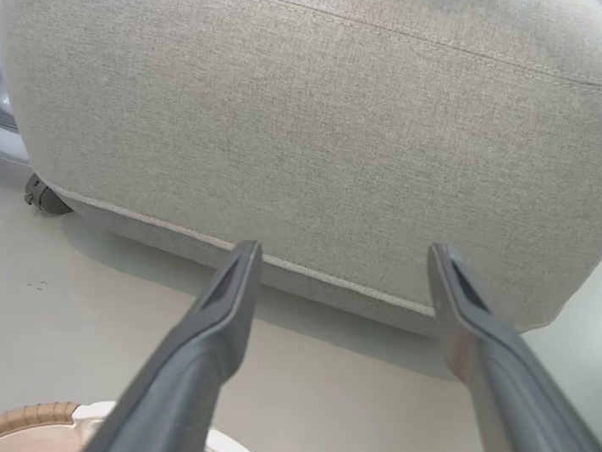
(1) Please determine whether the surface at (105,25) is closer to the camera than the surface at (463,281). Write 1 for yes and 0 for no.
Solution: 0
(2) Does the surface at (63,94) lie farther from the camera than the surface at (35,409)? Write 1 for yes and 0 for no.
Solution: 1
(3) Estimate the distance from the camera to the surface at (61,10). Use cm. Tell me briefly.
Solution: Around 32.6 cm.
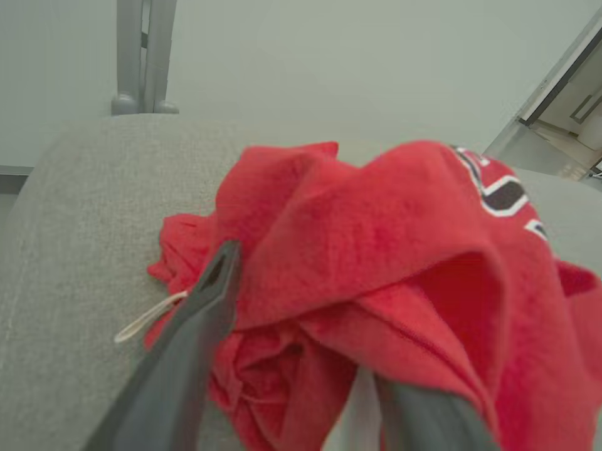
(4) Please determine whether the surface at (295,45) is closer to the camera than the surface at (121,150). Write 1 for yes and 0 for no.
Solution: 0
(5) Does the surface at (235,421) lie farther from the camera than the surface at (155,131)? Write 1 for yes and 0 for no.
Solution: 0
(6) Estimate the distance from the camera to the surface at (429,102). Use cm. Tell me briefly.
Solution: Around 76.5 cm.
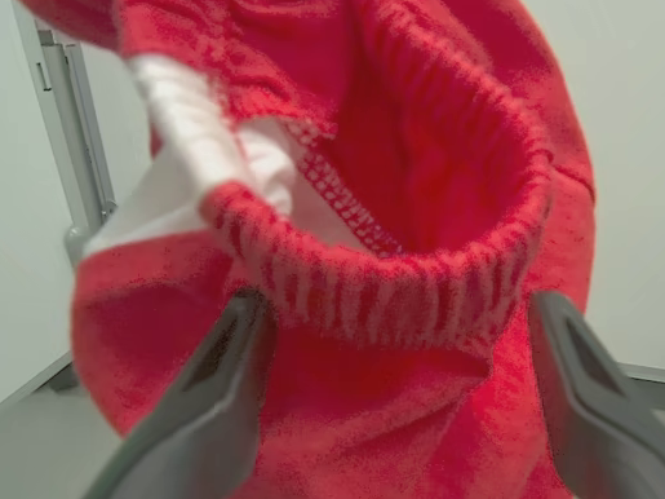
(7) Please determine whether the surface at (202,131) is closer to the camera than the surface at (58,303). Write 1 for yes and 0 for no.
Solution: 1
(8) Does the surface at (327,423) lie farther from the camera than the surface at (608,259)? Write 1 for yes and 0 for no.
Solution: 0
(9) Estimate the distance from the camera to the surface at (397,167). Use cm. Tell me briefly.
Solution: Around 10.7 cm.
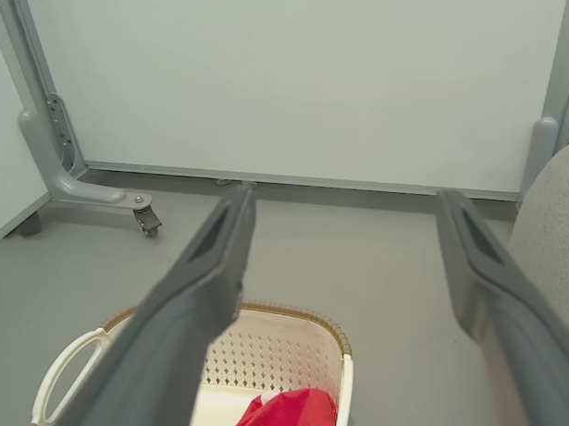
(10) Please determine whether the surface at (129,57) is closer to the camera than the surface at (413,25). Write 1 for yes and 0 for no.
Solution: 0
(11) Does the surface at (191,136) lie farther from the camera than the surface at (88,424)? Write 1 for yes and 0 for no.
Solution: 1
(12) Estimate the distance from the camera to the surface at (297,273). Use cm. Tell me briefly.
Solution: Around 82.1 cm.
